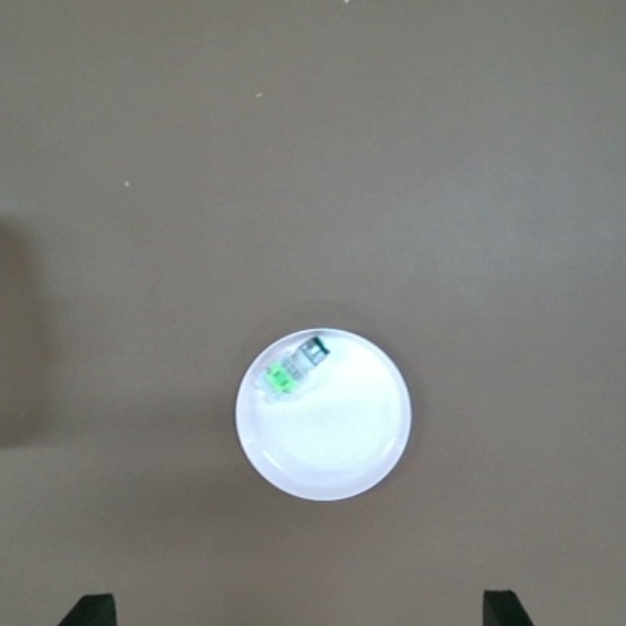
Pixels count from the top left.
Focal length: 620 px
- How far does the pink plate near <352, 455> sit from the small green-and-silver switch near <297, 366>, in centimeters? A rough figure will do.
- ~11 cm
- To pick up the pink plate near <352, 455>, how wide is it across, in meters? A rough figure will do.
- ~0.19 m
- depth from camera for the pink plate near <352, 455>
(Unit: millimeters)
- ~673 mm
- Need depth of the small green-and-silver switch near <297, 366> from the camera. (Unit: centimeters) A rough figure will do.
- ~64 cm
